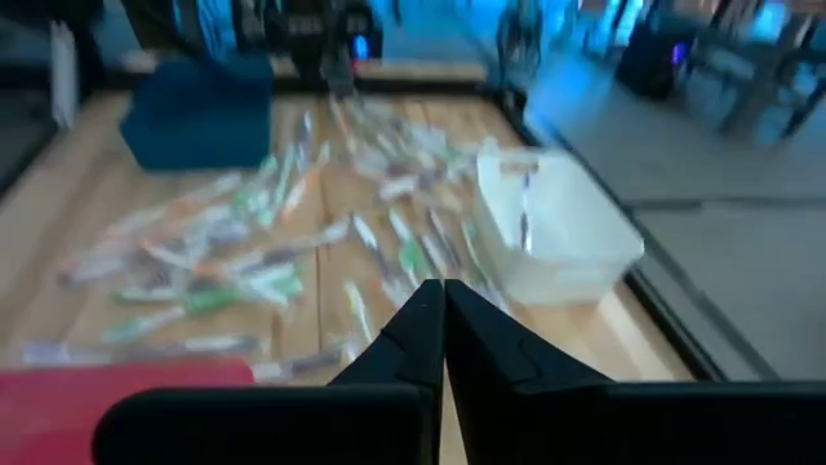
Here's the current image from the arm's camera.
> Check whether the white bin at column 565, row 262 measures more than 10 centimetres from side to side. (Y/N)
Y.
